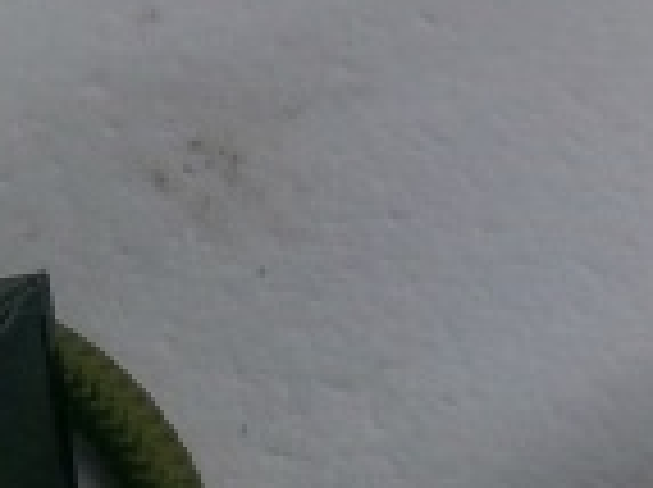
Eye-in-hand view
### What's the range from the camera to the point at (262, 458), in cm?
10.5

### What's the range from the camera to the point at (600, 180), in cm?
12.3

### What's the range from the camera to the point at (545, 275), in cm?
11.7

### What's the range from the camera to the point at (609, 84), in cm?
12.7

### What's the range from the camera to the point at (436, 184), in cm?
11.9

### What's the range from the camera to the point at (468, 307), in cm?
11.4

### The point at (472, 312) — depth, in cm?
11.4

